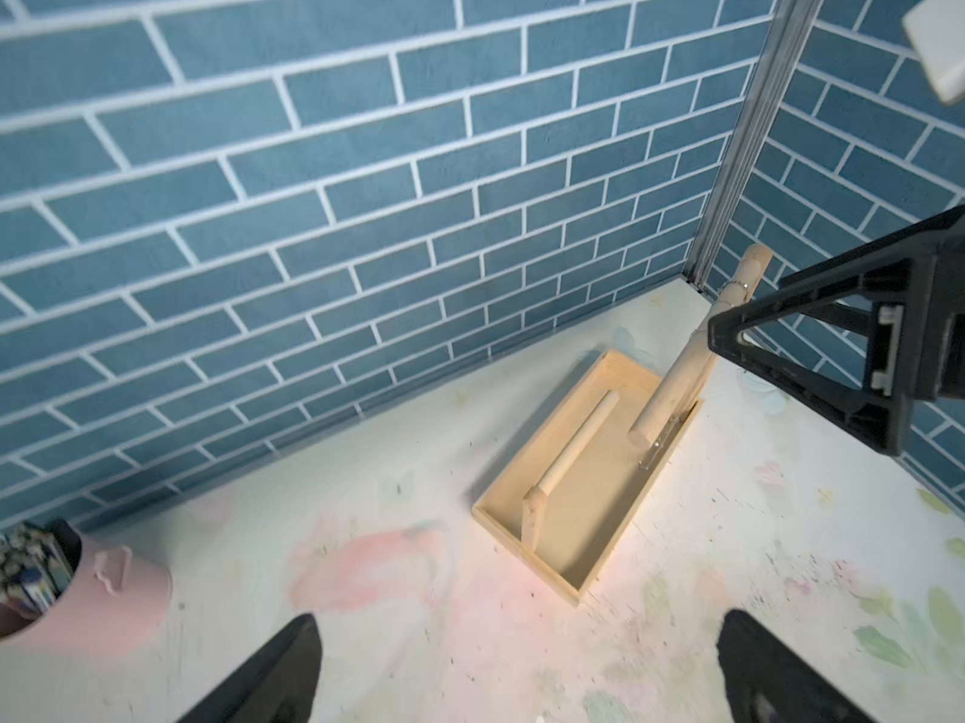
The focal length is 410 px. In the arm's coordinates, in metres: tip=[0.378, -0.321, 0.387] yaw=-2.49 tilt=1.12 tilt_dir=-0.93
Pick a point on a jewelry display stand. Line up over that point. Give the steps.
Jewelry display stand: pixel (571, 450)
Going straight down, the gripper lands at: (511, 695)
Offset right in the image: about 0.055 m
Offset up in the image: about 0.169 m
Image right, in the arm's axes = (cos(yaw), sin(yaw)) = (cos(-2.49), sin(-2.49)) = (-0.795, -0.606)
Image up, in the arm's axes = (-sin(yaw), cos(yaw)) = (0.606, -0.795)
Move = offset right * image right + offset up * image up = 0.055 * (-0.795, -0.606) + 0.169 * (0.606, -0.795) = (0.059, -0.168) m
Goal = tip + move = (0.378, -0.321) + (0.059, -0.168) = (0.437, -0.489) m
Length of the move = sqrt(0.059^2 + (-0.168)^2) = 0.178 m
Lined up before moving (within 0.02 m)? 0.178 >= 0.02, so no
